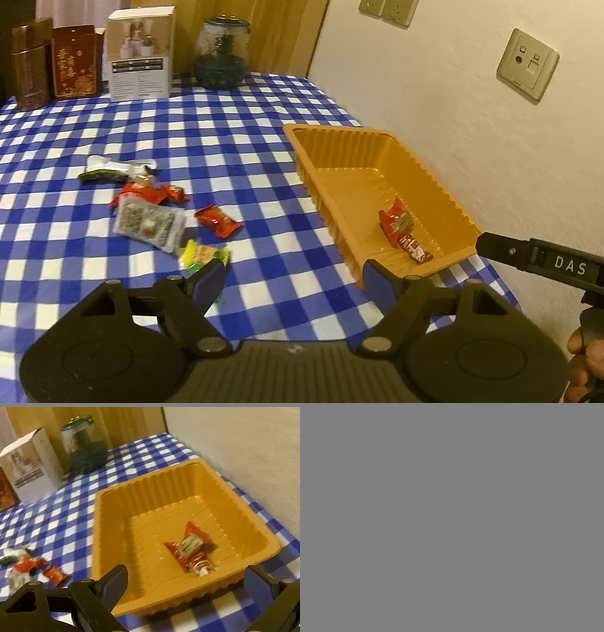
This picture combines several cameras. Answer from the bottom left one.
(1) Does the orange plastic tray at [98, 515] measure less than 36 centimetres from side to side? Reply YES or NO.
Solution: YES
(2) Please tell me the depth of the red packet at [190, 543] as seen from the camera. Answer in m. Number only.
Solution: 0.318
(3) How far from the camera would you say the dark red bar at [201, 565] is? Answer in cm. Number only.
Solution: 30.1
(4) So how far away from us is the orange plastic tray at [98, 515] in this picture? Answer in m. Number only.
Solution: 0.358
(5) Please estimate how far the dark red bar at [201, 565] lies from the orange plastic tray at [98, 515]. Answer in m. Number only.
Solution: 0.181
